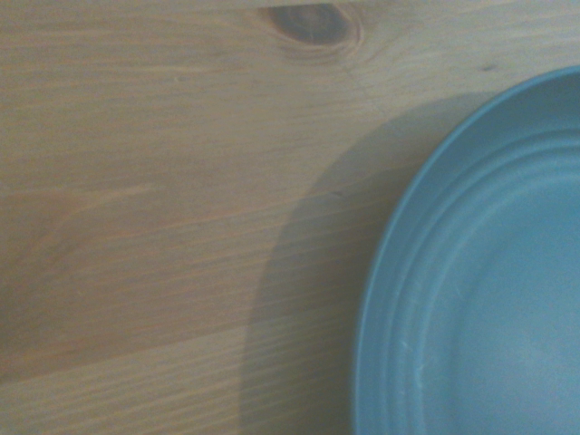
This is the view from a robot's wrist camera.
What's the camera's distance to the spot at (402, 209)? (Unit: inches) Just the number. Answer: 5.3
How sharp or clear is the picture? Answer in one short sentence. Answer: The picture is a bit soft and grainy, with little fine detail.
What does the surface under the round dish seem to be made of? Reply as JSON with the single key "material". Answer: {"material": "wood"}
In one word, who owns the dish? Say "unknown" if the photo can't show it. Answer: Unknown
